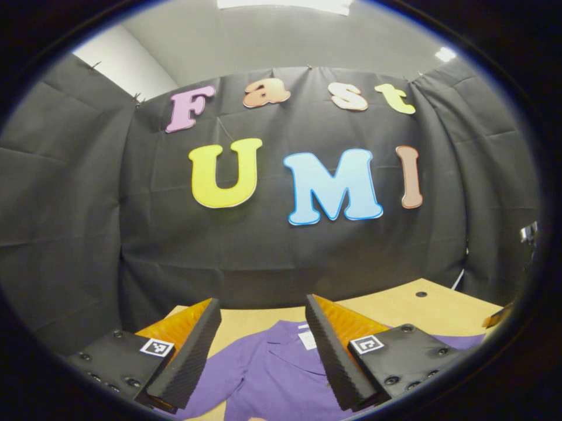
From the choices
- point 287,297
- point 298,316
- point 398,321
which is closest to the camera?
point 398,321

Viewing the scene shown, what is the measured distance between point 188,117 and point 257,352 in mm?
1299

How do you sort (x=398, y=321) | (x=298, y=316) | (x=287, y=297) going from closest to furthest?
(x=398, y=321) → (x=298, y=316) → (x=287, y=297)

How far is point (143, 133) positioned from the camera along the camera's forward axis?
2.916 ft

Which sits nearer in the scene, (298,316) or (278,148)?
(298,316)

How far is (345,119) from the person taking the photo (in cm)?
80.5

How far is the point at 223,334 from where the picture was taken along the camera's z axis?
1.560 ft

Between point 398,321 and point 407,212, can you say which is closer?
point 398,321

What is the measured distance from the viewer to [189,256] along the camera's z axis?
0.766 metres

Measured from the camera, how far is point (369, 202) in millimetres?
738

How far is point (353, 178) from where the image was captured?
2.463 ft

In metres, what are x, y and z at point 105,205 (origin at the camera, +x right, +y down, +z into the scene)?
(-0.999, -0.043, 0.718)

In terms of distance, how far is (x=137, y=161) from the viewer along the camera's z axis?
85.9cm

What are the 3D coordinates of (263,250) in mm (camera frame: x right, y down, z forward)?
(-72, 188, 755)

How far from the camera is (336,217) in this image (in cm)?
74.3

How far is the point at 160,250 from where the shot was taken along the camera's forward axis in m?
0.776

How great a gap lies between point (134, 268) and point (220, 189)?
0.735 meters

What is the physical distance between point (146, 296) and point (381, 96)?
76.70 inches

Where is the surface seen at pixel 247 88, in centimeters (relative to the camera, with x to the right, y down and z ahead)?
(-17.1, -83.0, 88.2)

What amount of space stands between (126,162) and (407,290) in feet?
5.828

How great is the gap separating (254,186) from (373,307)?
763mm

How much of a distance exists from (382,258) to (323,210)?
37.6 centimetres
